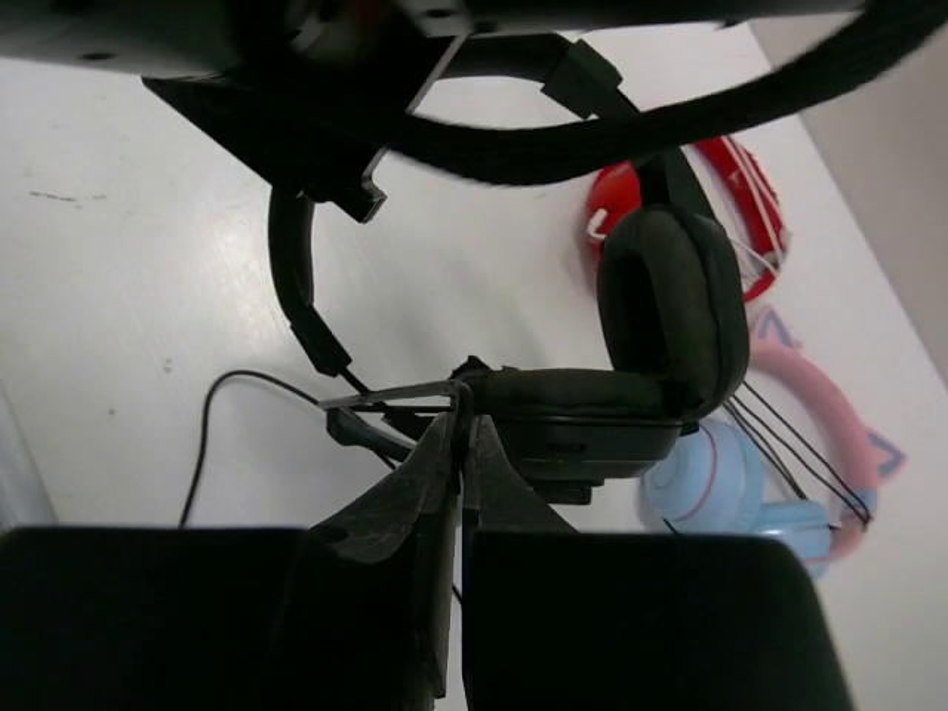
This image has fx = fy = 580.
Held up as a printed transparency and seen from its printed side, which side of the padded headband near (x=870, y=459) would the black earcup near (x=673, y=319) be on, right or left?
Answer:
Left
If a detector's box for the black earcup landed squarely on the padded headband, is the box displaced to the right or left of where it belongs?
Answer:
Right
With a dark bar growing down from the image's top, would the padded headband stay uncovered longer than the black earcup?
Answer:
Yes
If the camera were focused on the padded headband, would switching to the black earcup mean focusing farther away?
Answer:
No
